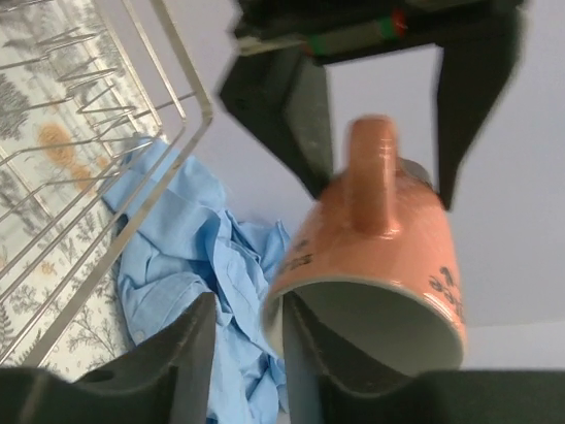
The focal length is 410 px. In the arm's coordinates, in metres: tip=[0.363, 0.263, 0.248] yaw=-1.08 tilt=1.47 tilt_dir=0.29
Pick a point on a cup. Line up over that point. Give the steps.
Cup: at (369, 263)
Spot straight below the gripper: (248, 300)
Error right in the picture ≈ -0.014 m (as if seen from straight overhead; perspective puts the point's pixel right of the landing spot)
Error up in the picture ≈ -0.001 m
Picture right, in the arm's axes = (cos(yaw), sin(yaw)) = (cos(-1.08), sin(-1.08)) = (0.471, -0.882)
Picture up, in the arm's axes = (-sin(yaw), cos(yaw)) = (0.882, 0.471)
Move = error right * picture right + error up * picture up = -0.014 * (0.471, -0.882) + (-0.001) * (0.882, 0.471) = (-0.007, 0.012) m
Target = tip + move = (0.363, 0.263) + (-0.007, 0.012) = (0.356, 0.275) m
Length of the move = sqrt((-0.007)^2 + 0.012^2) = 0.014 m
Lined up already (within 0.02 m)? 0.014 < 0.02, so yes
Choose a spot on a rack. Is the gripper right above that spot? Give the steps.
Rack: at (11, 199)
Spot straight below the gripper: (248, 300)
Error right in the picture ≈ 0.028 m (as if seen from straight overhead; perspective puts the point's pixel left of the landing spot)
Error up in the picture ≈ 0.133 m
Picture right, in the arm's axes = (cos(yaw), sin(yaw)) = (cos(-1.08), sin(-1.08)) = (0.471, -0.882)
Picture up, in the arm's axes = (-sin(yaw), cos(yaw)) = (0.882, 0.471)
Move = error right * picture right + error up * picture up = 0.028 * (0.471, -0.882) + 0.133 * (0.882, 0.471) = (0.130, 0.038) m
Target = tip + move = (0.363, 0.263) + (0.130, 0.038) = (0.493, 0.301) m
Length of the move = sqrt(0.130^2 + 0.038^2) = 0.135 m
Lined up (within 0.02 m)? 0.135 >= 0.02, so no
